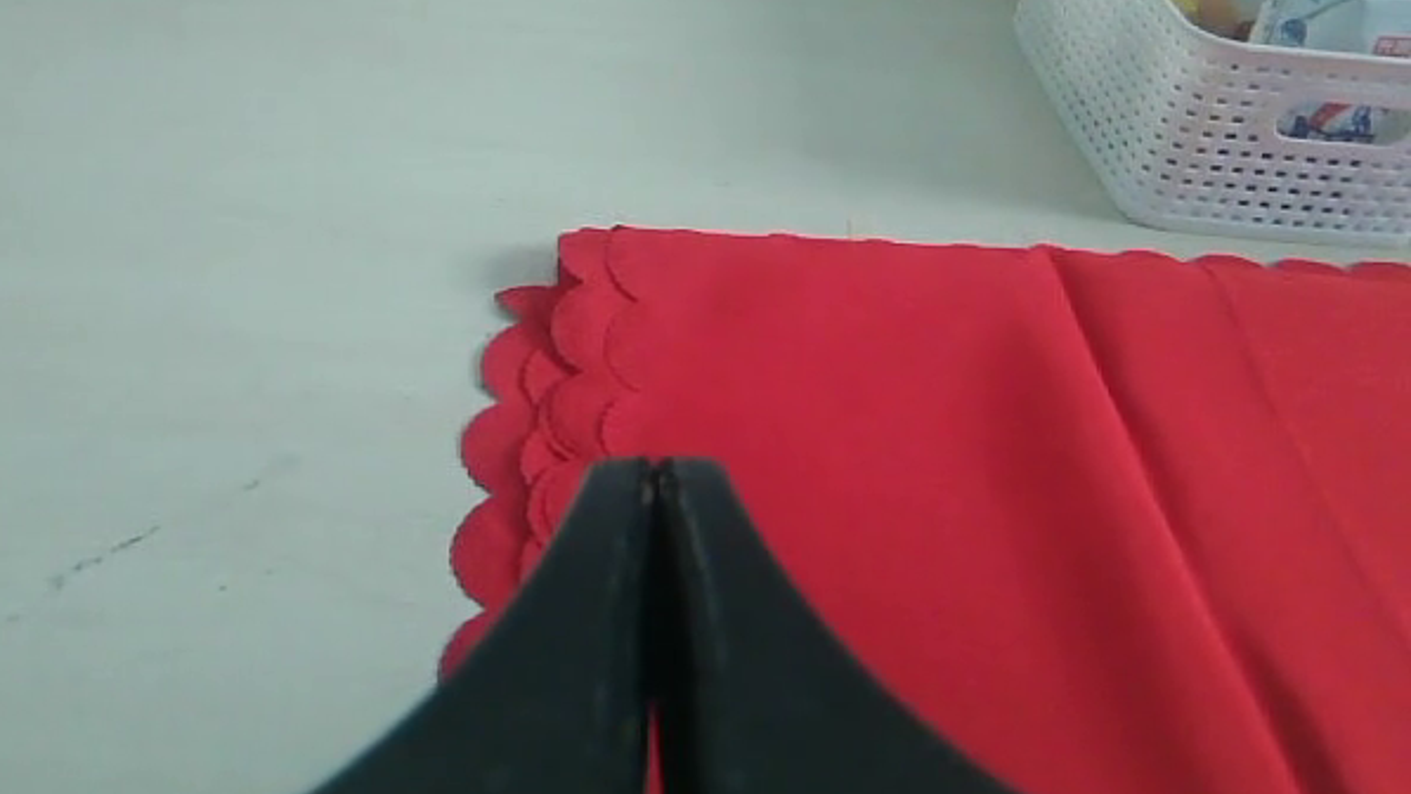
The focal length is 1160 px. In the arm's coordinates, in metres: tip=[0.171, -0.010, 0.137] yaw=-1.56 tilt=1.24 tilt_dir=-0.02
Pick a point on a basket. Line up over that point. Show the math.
Basket: pixel (1223, 121)
Spot straight below the gripper: below the picture
Error right in the picture ≈ 0.236 m
Error up in the picture ≈ 0.310 m
Picture right, in the arm's axes = (cos(yaw), sin(yaw)) = (cos(-1.56), sin(-1.56)) = (0.011, -1.000)
Picture up, in the arm's axes = (-sin(yaw), cos(yaw)) = (1.000, 0.011)
Move = error right · picture right + error up · picture up = 0.236 · (0.011, -1.000) + 0.310 · (1.000, 0.011) = (0.313, -0.233) m
New position = tip + move = (0.171, -0.010) + (0.313, -0.233) = (0.484, -0.243) m
Distance to move = √(0.313² + (-0.233)²) = 0.390 m
Already lined up (within 0.02 m)? 0.390 ≥ 0.02, so no
